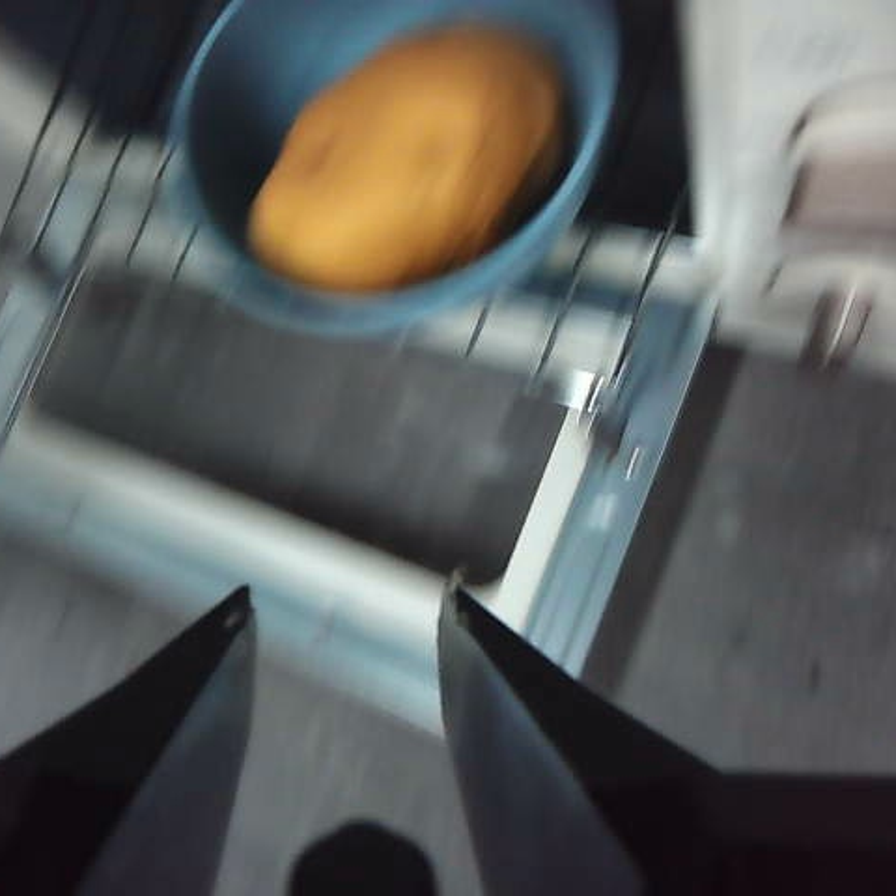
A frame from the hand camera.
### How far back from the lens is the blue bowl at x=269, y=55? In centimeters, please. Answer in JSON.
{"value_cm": 27}

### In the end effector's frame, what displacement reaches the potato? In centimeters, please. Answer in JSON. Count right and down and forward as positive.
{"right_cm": 1, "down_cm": -6, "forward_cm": 10}

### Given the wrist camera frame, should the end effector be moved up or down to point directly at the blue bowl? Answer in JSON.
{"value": "up"}

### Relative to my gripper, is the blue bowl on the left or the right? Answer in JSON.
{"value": "left"}

